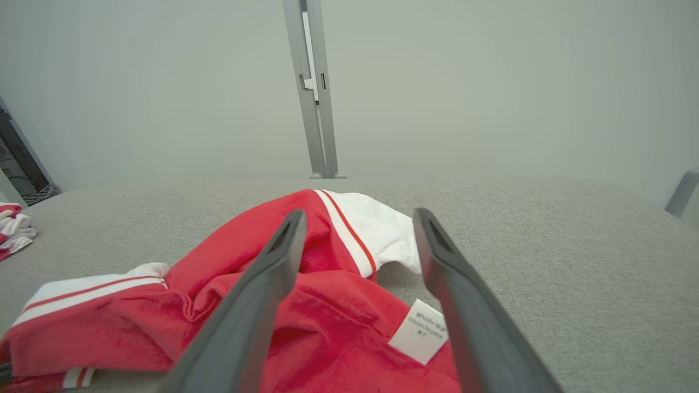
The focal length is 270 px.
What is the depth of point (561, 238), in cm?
28.2
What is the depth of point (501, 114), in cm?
65.0
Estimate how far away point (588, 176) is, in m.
0.696
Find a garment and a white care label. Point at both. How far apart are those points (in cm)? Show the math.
Garment: pixel (112, 321), depth ≈ 16.6 cm
White care label: pixel (418, 340), depth ≈ 16.0 cm
Difference across the image ≈ 19.4 cm
Depth difference = 16.6 - 16.0 = 0.6 cm
Total distance = sqrt(difference across the image^2 + depth difference^2) = sqrt(19.4^2 + 0.6^2) = 19.4 cm
